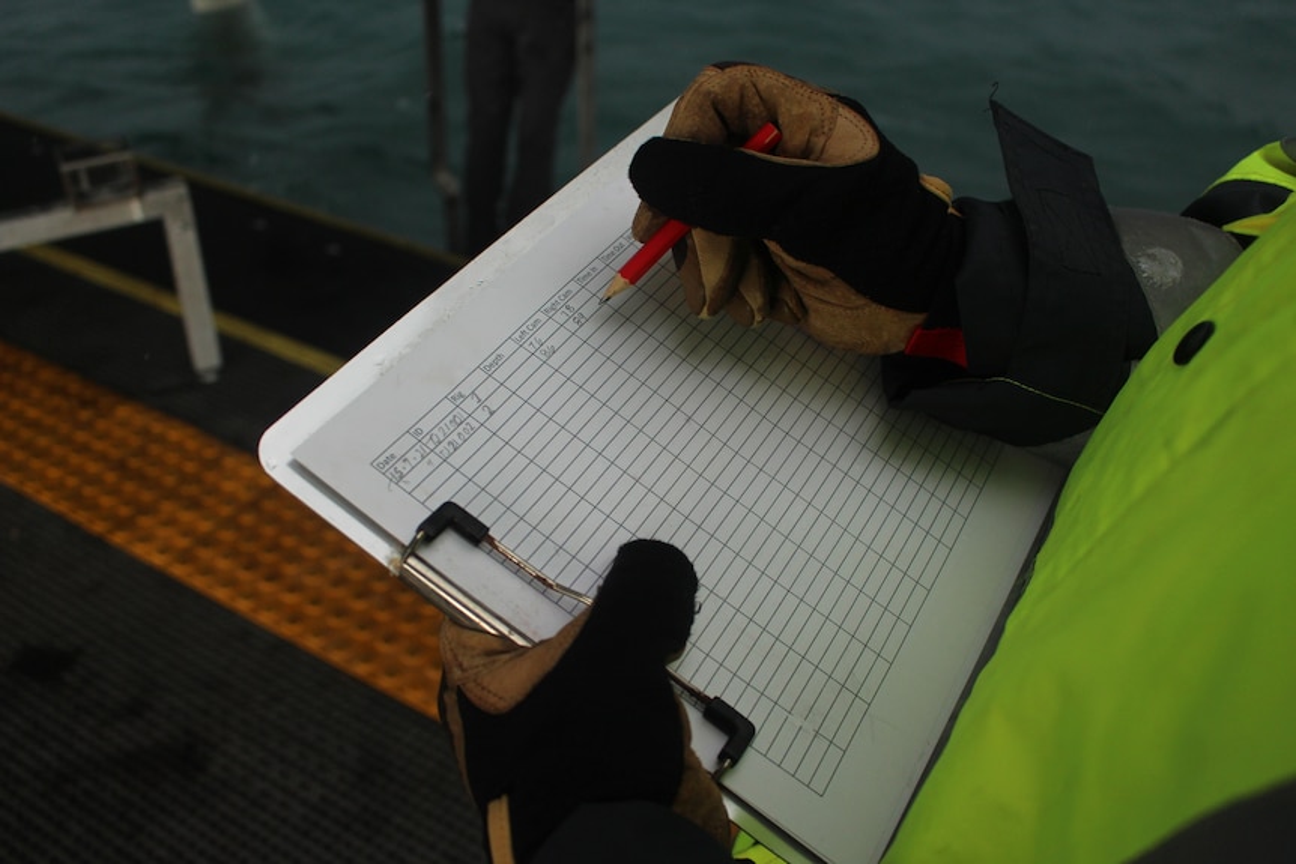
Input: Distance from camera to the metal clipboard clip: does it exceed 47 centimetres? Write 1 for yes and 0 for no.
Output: 0
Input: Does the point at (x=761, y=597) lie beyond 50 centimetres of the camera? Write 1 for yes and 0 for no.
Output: 0
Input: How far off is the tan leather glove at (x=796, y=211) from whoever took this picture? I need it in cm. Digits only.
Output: 38.6
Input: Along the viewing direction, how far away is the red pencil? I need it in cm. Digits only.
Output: 42.0
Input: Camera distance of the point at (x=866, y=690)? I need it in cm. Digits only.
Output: 37.5
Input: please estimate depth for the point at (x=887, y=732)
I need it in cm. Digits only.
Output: 36.9
